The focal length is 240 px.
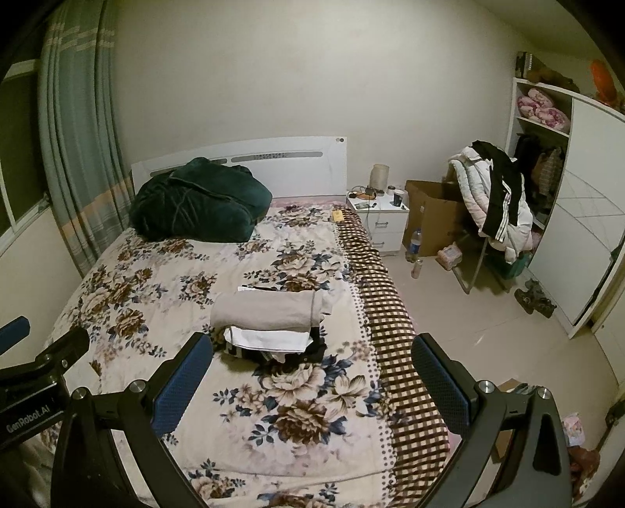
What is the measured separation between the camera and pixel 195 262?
3.766 ft

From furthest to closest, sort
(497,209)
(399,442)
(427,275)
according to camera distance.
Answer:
(427,275) → (497,209) → (399,442)

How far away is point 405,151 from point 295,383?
1979 millimetres

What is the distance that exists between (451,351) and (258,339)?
1.239 metres

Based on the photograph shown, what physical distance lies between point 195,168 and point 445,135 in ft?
6.976

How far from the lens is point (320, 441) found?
51.8 centimetres

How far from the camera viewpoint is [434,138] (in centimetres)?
174.5

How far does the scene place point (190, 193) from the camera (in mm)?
1295

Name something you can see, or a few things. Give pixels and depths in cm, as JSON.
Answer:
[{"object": "stacked clothes", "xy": [270, 324], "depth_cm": 66.0}, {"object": "bed", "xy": [129, 273], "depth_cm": 103.4}]

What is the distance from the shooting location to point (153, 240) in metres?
1.295

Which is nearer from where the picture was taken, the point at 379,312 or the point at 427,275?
the point at 379,312

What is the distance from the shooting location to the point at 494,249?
4.946 ft

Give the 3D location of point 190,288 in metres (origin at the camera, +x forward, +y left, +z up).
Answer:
(0.993, 0.561, -0.117)

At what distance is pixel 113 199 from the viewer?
1413 millimetres

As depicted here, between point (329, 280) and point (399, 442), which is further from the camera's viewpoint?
point (329, 280)

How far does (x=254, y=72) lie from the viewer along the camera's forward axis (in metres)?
1.338

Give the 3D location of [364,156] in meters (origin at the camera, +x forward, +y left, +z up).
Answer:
(1.838, -0.435, 0.893)

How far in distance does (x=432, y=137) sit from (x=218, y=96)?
6.071 ft
